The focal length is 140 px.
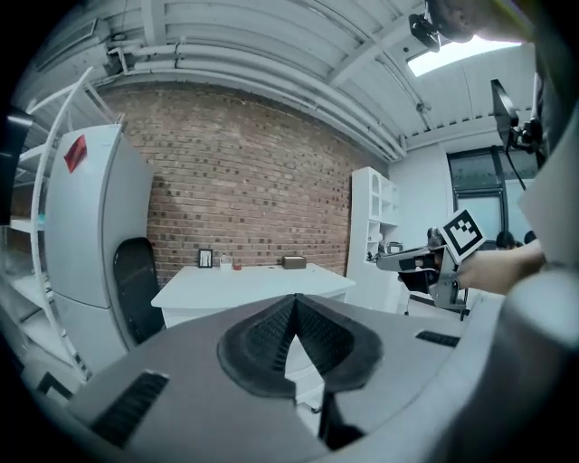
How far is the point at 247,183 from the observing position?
111.1 centimetres

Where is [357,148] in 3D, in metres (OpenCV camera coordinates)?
(1.001, -1.218, 1.777)

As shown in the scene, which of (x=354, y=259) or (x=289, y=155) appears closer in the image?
(x=289, y=155)

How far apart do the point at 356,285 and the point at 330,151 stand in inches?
65.54

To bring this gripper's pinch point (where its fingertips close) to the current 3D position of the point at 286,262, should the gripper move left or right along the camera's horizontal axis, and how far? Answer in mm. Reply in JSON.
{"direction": "left", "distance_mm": 53}

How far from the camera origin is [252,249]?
45.69 inches

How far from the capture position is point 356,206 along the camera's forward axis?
1.567 metres

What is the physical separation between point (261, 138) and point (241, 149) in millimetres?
239

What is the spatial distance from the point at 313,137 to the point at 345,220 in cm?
107.0

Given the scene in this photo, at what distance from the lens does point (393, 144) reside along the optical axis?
156.0cm

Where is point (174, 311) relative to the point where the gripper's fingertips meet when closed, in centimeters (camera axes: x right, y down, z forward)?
(-54.9, 32.8, 34.6)

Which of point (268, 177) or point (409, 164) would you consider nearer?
point (268, 177)

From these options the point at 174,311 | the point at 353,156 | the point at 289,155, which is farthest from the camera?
the point at 353,156

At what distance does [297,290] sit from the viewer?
2.499 feet

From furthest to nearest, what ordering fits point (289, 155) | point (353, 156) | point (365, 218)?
point (353, 156)
point (365, 218)
point (289, 155)

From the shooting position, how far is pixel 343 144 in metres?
1.628

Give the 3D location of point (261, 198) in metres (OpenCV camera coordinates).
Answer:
(-0.270, -0.270, 1.172)

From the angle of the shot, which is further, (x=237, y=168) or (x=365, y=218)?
(x=365, y=218)

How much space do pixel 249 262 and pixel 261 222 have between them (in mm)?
369

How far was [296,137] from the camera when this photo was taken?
4.269ft

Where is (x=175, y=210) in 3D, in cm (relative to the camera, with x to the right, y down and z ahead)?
(-89.6, -14.5, 86.0)

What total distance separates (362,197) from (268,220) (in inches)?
44.37

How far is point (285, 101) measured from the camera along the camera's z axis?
1196 mm

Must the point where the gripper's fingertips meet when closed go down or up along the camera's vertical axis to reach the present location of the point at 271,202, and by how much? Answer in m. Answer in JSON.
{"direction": "up", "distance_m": 0.299}

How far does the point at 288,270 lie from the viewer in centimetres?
111.1

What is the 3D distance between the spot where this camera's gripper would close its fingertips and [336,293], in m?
0.896

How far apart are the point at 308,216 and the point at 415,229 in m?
1.850
